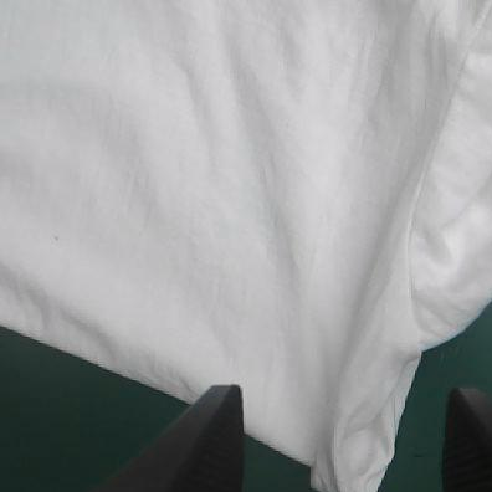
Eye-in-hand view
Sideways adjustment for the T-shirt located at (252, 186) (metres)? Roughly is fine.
It comes to 0.04 metres left.
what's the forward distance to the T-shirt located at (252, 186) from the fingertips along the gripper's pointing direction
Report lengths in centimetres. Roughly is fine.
Still 18 centimetres.
